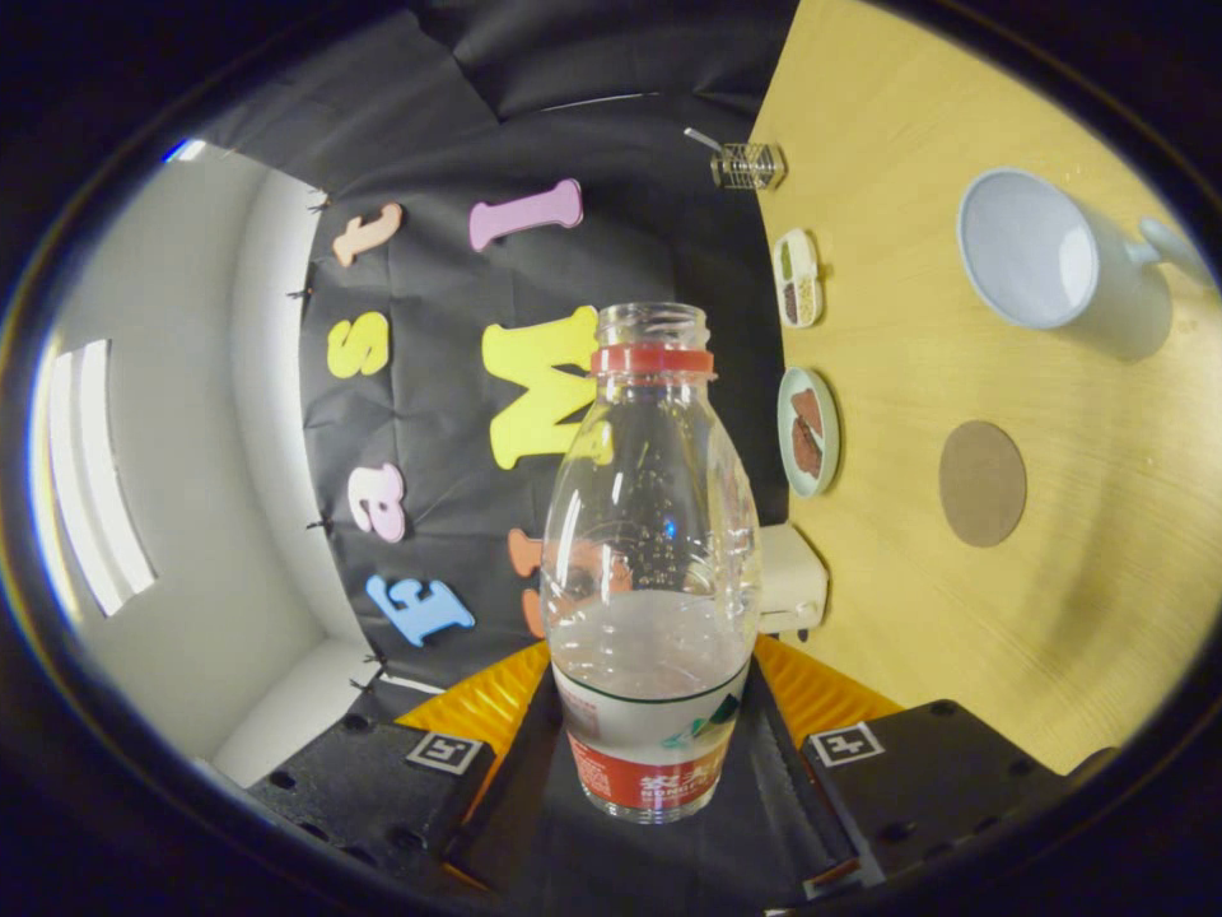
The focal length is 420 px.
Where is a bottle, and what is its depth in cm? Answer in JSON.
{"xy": [652, 564], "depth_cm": 9.4}
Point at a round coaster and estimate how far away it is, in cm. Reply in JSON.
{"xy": [980, 473], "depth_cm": 23.1}
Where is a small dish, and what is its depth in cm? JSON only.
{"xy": [811, 434], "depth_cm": 56.1}
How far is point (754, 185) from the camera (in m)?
0.464
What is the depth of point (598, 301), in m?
0.769
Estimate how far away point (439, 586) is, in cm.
101.4
